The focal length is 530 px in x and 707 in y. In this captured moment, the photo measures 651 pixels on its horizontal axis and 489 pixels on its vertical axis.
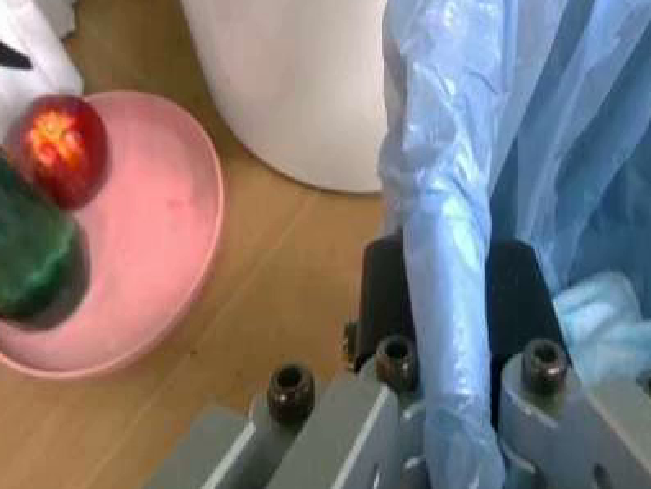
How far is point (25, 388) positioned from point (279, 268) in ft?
0.687

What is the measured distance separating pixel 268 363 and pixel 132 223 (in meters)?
0.162

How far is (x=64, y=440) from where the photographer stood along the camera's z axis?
1.442 ft

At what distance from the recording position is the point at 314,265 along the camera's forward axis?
1.583ft

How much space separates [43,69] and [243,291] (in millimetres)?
227

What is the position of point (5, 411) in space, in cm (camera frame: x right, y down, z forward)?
(-24.5, 9.6, 45.2)

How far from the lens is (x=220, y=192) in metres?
0.485

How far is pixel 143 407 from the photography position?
44.5 centimetres

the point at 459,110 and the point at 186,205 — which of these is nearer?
the point at 459,110

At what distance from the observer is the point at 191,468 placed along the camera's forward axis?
80 mm

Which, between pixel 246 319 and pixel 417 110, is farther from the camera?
pixel 246 319

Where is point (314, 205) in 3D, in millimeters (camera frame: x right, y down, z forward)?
(-8, -27, 505)

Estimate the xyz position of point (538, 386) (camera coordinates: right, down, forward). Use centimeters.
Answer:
(3.7, 1.8, 8.8)

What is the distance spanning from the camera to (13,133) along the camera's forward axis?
1.510 feet

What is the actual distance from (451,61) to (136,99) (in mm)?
469

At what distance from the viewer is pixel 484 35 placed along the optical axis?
0.112 meters

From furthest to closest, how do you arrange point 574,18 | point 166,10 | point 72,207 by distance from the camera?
point 166,10 > point 72,207 > point 574,18

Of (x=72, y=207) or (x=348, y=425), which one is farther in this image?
(x=72, y=207)

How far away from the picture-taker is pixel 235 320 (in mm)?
469

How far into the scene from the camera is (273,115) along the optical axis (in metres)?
0.459

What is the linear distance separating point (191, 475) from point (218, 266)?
0.415 metres

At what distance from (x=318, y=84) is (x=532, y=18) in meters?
0.286

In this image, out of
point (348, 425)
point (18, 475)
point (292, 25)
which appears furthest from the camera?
point (18, 475)
